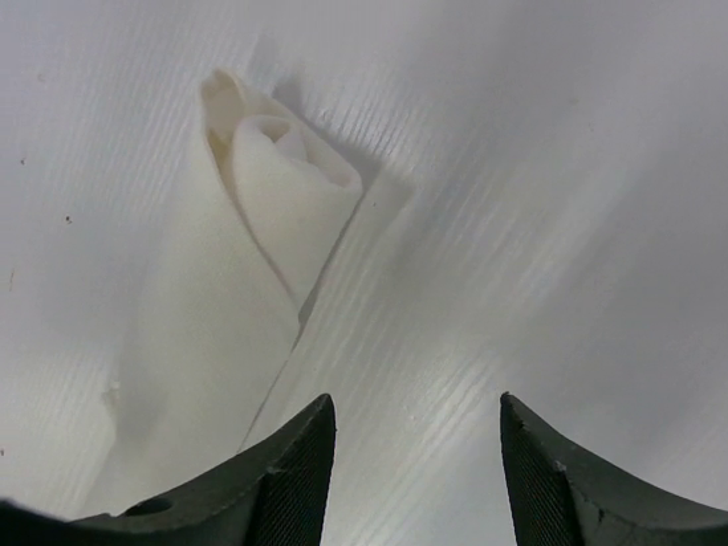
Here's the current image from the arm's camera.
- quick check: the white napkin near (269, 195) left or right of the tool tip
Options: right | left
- left
